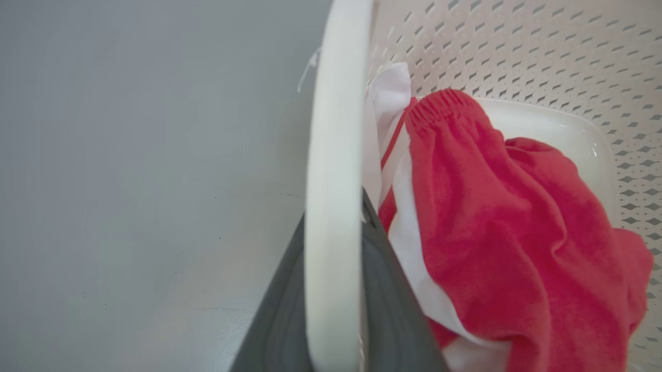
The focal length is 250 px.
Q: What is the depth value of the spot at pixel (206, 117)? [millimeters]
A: 217 millimeters
